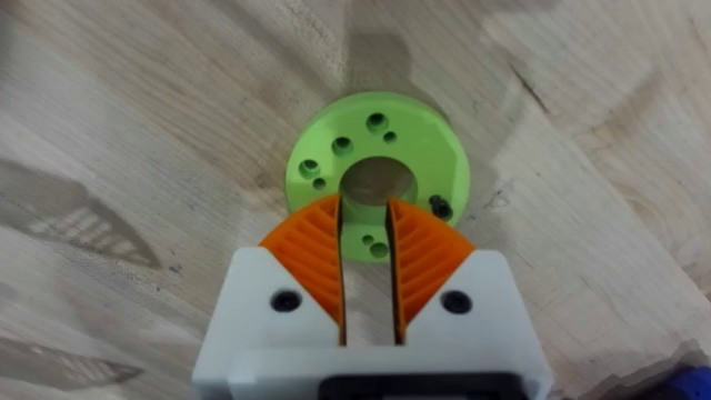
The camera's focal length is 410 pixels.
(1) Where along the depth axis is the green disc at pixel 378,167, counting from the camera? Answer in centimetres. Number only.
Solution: 21.0
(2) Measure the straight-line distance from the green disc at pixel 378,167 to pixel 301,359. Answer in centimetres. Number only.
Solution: 12.0
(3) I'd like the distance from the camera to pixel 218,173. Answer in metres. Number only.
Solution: 0.212
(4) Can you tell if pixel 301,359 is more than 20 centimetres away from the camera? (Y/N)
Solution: N
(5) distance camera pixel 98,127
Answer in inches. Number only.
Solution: 7.8
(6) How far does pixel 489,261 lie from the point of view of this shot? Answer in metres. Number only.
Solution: 0.149
